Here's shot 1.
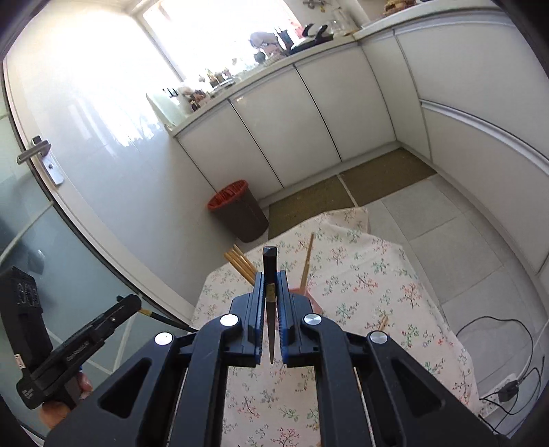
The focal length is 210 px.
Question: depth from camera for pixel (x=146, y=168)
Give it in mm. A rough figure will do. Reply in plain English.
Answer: Judging by eye, pixel (x=146, y=168) is 838 mm from the camera.

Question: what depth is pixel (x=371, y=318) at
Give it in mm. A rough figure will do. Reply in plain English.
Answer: The camera's distance to pixel (x=371, y=318) comes out to 351 mm.

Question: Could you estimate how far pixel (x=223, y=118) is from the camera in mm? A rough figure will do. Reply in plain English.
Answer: From the viewpoint of this photo, pixel (x=223, y=118) is 1059 mm away.

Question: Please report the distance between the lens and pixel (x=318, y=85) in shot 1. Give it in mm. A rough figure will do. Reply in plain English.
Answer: Pixel (x=318, y=85) in shot 1 lies at roughly 932 mm from the camera.

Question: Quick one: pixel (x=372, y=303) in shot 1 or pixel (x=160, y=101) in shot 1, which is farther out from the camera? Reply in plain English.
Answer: Given pixel (x=160, y=101) in shot 1 and pixel (x=372, y=303) in shot 1, the farther one from the lens is pixel (x=160, y=101) in shot 1.

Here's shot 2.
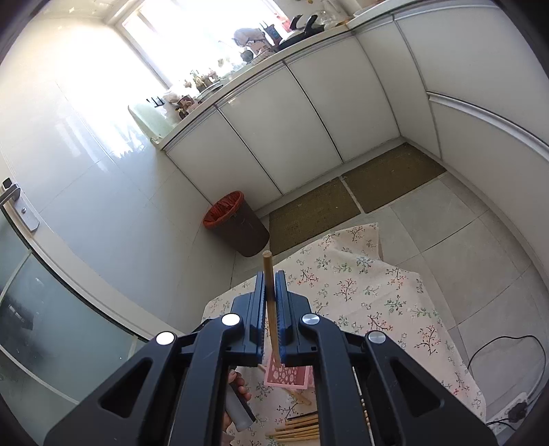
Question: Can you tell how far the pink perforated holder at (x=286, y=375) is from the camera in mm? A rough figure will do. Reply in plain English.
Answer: The estimated depth of the pink perforated holder at (x=286, y=375) from the camera is 281 mm.

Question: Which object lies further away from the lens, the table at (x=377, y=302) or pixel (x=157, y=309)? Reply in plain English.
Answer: Of the table at (x=377, y=302) and pixel (x=157, y=309), the one sitting further away is pixel (x=157, y=309).

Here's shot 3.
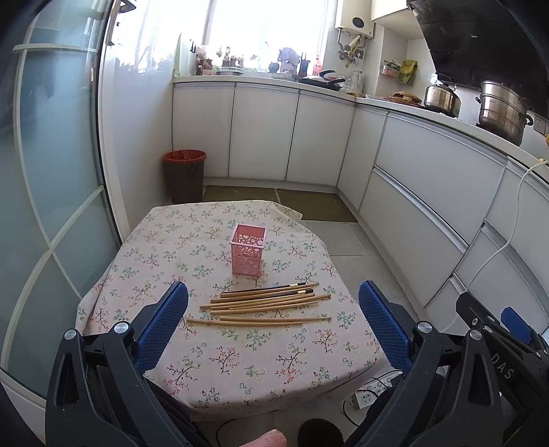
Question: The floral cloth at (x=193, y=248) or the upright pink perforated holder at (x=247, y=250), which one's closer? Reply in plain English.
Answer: In this photo, of the upright pink perforated holder at (x=247, y=250) and the floral cloth at (x=193, y=248), the one closer to the camera is the upright pink perforated holder.

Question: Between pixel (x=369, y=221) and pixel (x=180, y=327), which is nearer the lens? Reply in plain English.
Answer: For pixel (x=180, y=327) versus pixel (x=369, y=221), closer to the camera is pixel (x=180, y=327).

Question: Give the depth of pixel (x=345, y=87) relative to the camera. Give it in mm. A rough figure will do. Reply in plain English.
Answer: The depth of pixel (x=345, y=87) is 1366 mm.

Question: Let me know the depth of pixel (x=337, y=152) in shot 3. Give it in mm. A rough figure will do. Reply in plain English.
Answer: The distance between the lens and pixel (x=337, y=152) in shot 3 is 1412 mm.

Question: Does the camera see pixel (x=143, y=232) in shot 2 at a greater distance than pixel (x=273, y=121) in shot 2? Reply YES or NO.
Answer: NO

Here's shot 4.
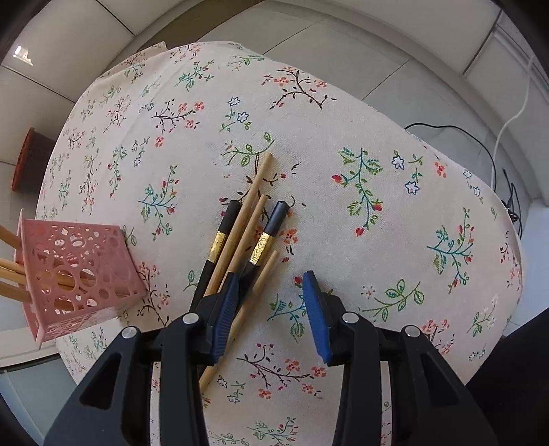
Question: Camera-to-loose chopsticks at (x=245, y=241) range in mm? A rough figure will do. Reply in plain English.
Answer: The distance between the lens and the loose chopsticks at (x=245, y=241) is 128 mm.

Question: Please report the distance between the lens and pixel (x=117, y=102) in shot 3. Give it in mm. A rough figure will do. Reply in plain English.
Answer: Along the camera's viewing axis, pixel (x=117, y=102) in shot 3 is 517 mm out.

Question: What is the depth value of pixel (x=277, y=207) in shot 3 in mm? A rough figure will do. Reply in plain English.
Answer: The camera sees pixel (x=277, y=207) in shot 3 at a depth of 820 mm.

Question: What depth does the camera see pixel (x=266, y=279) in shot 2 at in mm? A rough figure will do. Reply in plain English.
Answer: The camera's distance to pixel (x=266, y=279) in shot 2 comes out to 109 mm.

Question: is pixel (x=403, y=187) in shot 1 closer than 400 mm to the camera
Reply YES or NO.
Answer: NO

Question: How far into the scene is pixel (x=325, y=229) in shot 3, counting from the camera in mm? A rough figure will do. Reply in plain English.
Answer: In camera coordinates, pixel (x=325, y=229) in shot 3 has a depth of 1219 mm.

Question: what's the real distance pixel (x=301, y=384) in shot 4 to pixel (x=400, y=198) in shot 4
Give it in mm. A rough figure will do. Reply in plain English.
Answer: From pixel (x=301, y=384) in shot 4 to pixel (x=400, y=198) in shot 4 it is 141 mm.

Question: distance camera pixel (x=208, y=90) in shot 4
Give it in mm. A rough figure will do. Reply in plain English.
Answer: From where the picture was taken, pixel (x=208, y=90) in shot 4 is about 149 mm away.

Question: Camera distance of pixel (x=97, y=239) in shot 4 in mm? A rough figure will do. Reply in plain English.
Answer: Looking through the camera, pixel (x=97, y=239) in shot 4 is about 124 mm away.

